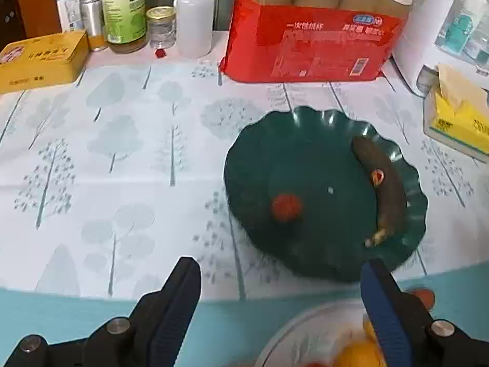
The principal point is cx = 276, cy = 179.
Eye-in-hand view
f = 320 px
Write the position of the blackened banana relative to the camera as x, y, z, in cm, using the axes x right, y up, z forward.

[12.9, -0.2, 36.1]

Relative to the camera, where is the yellow tissue pack? Axes are x right, y up, z forward; units are cm.

[30.3, 9.8, 44.7]

